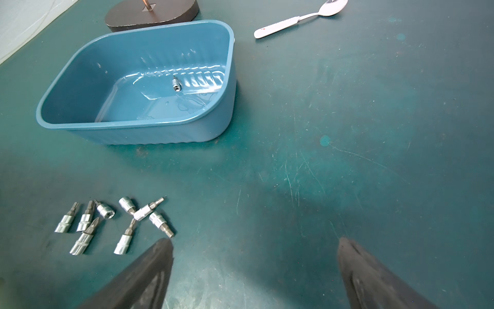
> In the left-right direction, how far is the blue storage box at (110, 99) from the fingers? (Unit: cm)
24.9 to the left
> How far ahead along the tool axis is the blue storage box from the TCP? (Unit: cm) Number only.
24.4
